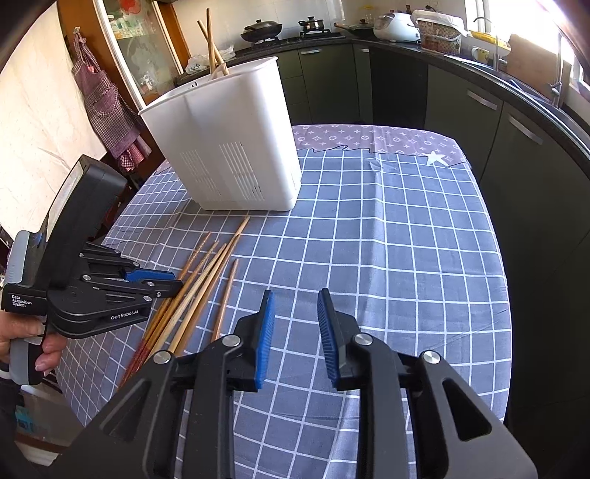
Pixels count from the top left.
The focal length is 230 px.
The range from the camera to the spot at pixel column 292, row 160 is 22.2 cm.
From the lens, the outermost stick at column 225, row 299 is about 20.0 cm away.
The distance between the lens and the white holder at column 229, row 147 is 18.8 cm.
The distance between the lens and the chopsticks at column 199, row 280 is 21.6 cm.
The spot at pixel column 290, row 65 sits 123.0 cm from the camera.
The spot at pixel column 179, row 324 sits 19.4 cm from the camera.
